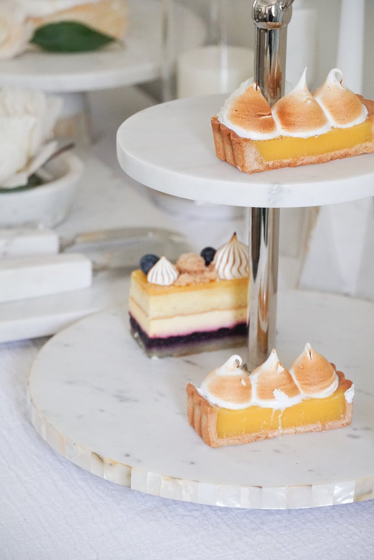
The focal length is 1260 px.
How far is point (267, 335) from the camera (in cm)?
80.1
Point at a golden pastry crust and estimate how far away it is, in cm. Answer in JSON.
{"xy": [210, 412], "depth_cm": 72.1}
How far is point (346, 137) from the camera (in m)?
0.694
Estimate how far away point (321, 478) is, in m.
0.700
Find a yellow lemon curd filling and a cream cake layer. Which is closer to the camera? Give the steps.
Yellow lemon curd filling: pixel (281, 416), depth ≈ 73.6 cm
Cream cake layer: pixel (186, 297), depth ≈ 82.0 cm
Compare the depths: 73.6 < 82.0
Closer to the camera: yellow lemon curd filling
